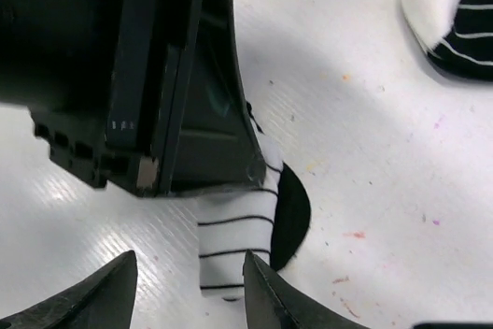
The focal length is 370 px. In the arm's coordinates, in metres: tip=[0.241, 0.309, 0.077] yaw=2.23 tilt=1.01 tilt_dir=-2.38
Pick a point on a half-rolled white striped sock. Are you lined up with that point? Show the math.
Half-rolled white striped sock: at (234, 219)
Going straight down, the gripper lands at: (210, 262)
Error right in the picture ≈ 0.014 m
Error up in the picture ≈ 0.025 m
Picture right, in the arm's axes = (cos(yaw), sin(yaw)) = (cos(2.23), sin(2.23)) = (-0.612, 0.790)
Picture up, in the arm's axes = (-sin(yaw), cos(yaw)) = (-0.790, -0.612)
Move = error right * picture right + error up * picture up = 0.014 * (-0.612, 0.790) + 0.025 * (-0.790, -0.612) = (-0.028, -0.004) m
New position = tip + move = (0.241, 0.309) + (-0.028, -0.004) = (0.213, 0.305) m
Distance to move = sqrt((-0.028)^2 + (-0.004)^2) = 0.028 m
Lined up (within 0.02 m)? 0.028 >= 0.02, so no
